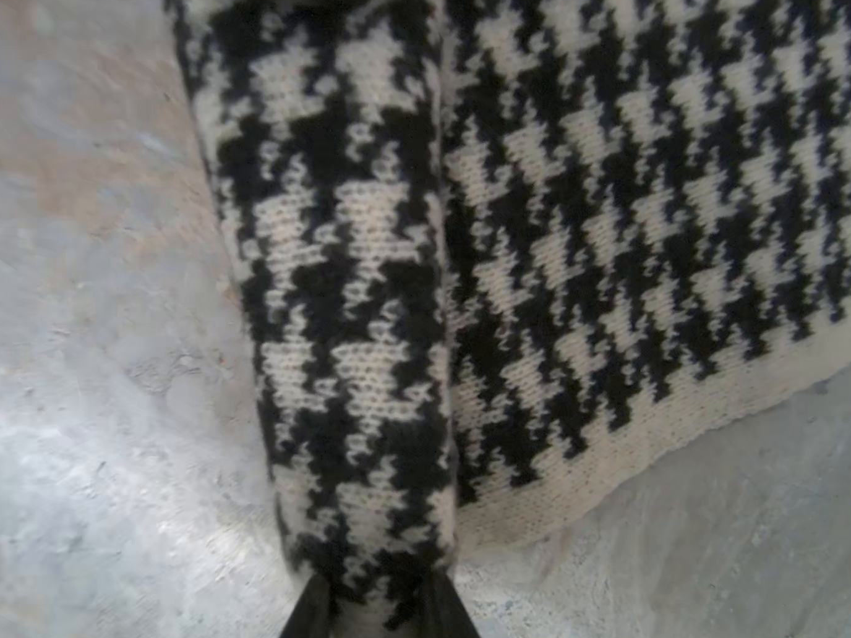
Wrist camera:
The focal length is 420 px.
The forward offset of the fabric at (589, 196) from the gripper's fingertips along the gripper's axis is 0.079 meters.
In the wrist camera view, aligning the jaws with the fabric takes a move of 0.067 meters to the right and 0.069 meters up.
